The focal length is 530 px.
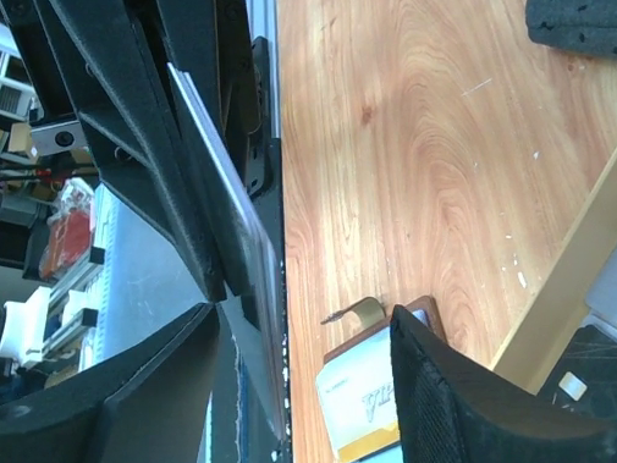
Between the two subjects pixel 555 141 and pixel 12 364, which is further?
pixel 12 364

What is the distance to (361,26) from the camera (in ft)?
1.512

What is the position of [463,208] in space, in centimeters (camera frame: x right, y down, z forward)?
(9.6, -1.4, 32.2)

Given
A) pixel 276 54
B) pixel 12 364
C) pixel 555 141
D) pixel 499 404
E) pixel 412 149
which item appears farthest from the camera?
pixel 12 364

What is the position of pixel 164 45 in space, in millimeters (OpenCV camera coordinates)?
(-37, -48, 137)

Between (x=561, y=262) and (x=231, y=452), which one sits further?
(x=231, y=452)

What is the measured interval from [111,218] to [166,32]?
0.845m

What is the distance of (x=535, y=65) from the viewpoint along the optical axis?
0.306m

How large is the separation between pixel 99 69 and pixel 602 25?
0.771 ft

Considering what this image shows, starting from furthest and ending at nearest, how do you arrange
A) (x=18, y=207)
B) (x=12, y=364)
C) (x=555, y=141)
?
1. (x=18, y=207)
2. (x=12, y=364)
3. (x=555, y=141)

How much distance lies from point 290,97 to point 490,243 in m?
0.296

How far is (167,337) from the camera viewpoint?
0.373 ft

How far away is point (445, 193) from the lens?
0.336m

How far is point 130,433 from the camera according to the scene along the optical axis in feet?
0.252

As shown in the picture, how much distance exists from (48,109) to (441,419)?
16.4cm

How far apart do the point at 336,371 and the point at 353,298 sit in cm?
5.7

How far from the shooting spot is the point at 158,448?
8.9 centimetres

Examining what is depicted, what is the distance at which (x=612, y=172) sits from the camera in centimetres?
21.3

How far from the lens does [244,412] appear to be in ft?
1.491

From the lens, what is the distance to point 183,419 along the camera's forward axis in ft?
0.344

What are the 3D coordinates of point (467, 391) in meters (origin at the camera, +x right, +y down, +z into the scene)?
(0.025, 0.025, 0.082)

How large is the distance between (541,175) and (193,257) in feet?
0.728

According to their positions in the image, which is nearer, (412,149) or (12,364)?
(412,149)
